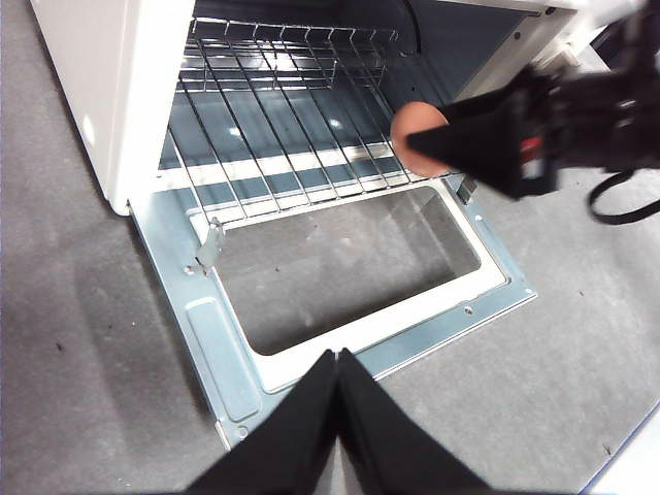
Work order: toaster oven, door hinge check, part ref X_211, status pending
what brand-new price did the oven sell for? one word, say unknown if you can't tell Unknown
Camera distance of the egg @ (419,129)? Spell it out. thirty-three centimetres
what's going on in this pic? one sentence A black gripper holds an orange-brown rounded object over the wire rack of a small oven with its door open.
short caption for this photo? Gripper at an open toaster oven
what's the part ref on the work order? The part ref is X_211.
